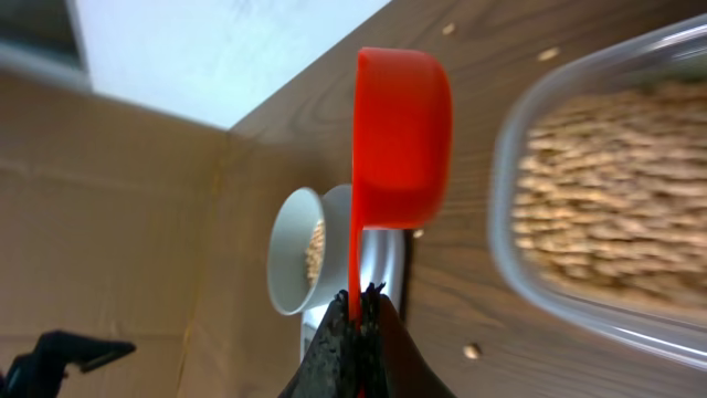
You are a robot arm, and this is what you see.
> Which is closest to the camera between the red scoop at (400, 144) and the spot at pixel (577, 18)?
I'd say the red scoop at (400, 144).
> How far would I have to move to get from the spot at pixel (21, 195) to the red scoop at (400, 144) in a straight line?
It's about 1086 mm.
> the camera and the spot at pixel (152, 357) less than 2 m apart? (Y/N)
Y
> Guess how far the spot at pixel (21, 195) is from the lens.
It's about 840 mm away.
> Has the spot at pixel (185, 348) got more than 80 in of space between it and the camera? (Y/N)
N
